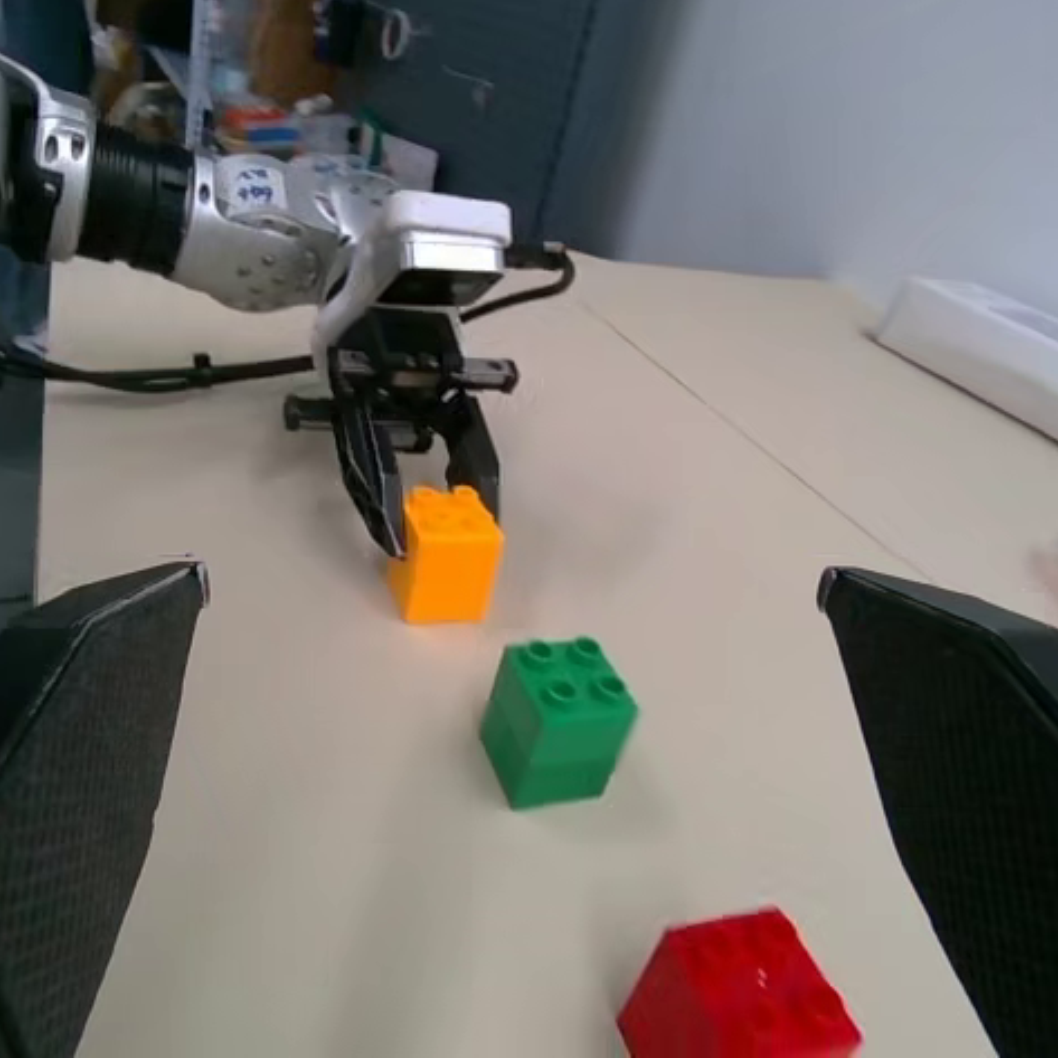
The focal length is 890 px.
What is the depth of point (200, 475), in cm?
37.0
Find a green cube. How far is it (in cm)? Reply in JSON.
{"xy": [558, 721], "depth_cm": 23.4}
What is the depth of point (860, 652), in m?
0.093
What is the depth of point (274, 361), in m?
0.441
